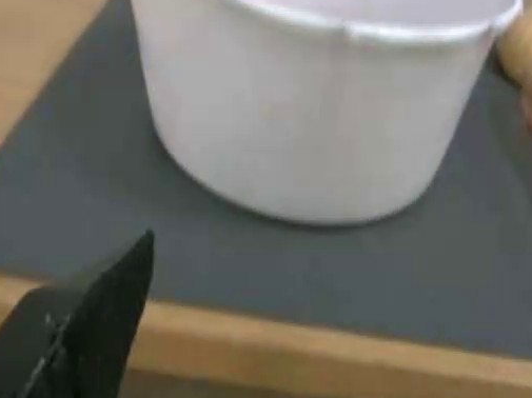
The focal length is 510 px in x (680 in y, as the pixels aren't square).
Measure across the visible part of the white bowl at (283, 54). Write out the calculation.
True span ≈ 18.1 cm
Edge pixels: (140, 54), (487, 54)
Span in pixels = 487 - 140 = 347 px
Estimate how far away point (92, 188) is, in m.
0.275
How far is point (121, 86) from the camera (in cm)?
34.2
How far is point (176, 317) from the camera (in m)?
0.231
